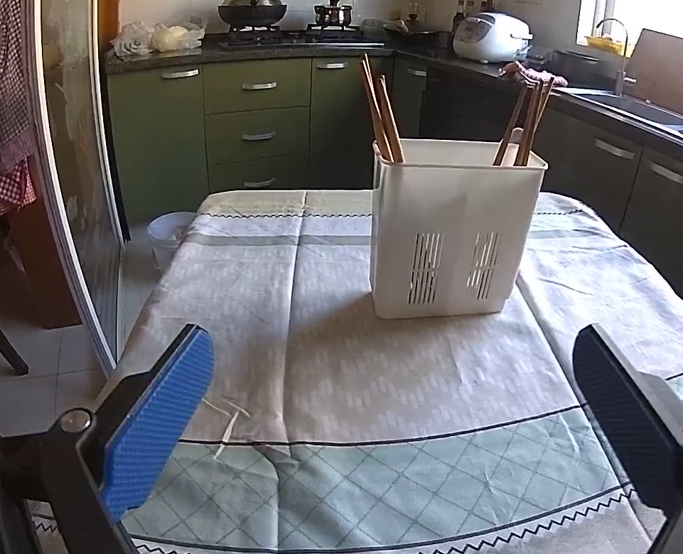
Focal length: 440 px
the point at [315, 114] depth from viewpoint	1.818 meters.
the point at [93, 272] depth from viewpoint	1.094 meters.
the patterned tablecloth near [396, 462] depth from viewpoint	0.284 meters.
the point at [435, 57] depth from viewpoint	1.571 meters.
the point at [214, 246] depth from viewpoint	0.506 meters.
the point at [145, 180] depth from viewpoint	1.697 meters.
